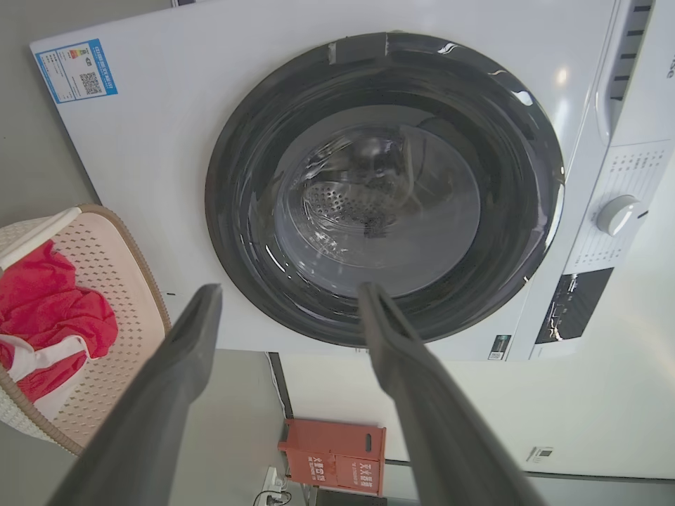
### What's the depth to the orange box at (335,457) in m? Digits only.
1.704

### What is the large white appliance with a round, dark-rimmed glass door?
A front-loading washing machine

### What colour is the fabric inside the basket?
The fabric is mainly red, with some white.

### Which sits closer to the camera, the spot at pixel (368,272) or the spot at pixel (505,195), in this frame?
spot at pixel (505,195)

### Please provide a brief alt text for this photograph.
Gripper facing household laundry equipment

